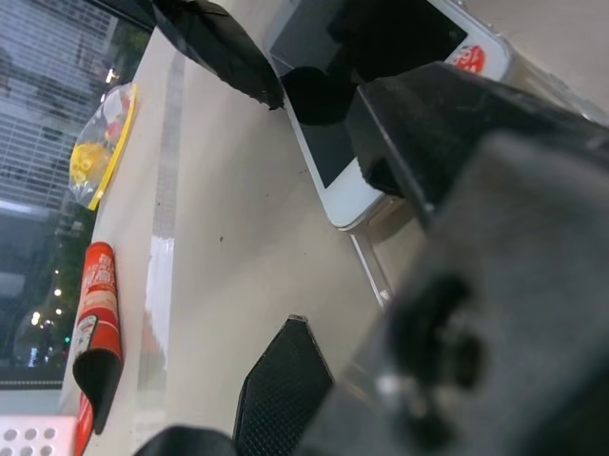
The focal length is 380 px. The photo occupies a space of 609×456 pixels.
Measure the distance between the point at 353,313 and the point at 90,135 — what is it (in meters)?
0.541

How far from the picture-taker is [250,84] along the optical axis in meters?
0.150

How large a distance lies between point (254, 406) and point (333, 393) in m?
0.016

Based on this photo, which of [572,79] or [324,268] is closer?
[572,79]

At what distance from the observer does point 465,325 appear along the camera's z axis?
0.122 ft

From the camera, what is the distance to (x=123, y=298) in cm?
31.4

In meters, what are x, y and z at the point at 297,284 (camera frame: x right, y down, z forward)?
(-0.003, 0.018, 0.125)

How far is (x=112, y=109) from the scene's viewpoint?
0.496 metres

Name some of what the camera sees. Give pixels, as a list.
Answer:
- clear plastic phone case (376, 270)

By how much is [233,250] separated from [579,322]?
0.147 metres

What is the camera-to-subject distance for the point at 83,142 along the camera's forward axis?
0.525 m

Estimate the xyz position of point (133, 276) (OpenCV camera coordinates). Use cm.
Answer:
(-13.9, 3.9, 30.4)

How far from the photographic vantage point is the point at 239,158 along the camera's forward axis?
0.189m

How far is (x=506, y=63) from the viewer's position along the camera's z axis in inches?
3.19

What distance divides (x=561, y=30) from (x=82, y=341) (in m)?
0.291

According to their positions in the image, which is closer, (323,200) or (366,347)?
(366,347)

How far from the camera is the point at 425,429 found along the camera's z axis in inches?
1.55

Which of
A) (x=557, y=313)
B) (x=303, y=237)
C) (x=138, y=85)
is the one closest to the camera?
(x=557, y=313)
